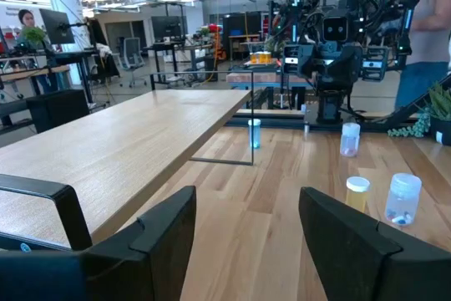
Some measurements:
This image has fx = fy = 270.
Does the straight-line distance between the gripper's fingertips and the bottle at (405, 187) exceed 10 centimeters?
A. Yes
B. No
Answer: A.
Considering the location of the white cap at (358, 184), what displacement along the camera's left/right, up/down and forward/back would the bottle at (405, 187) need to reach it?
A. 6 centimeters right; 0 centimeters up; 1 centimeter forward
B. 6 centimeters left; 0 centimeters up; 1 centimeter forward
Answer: B.
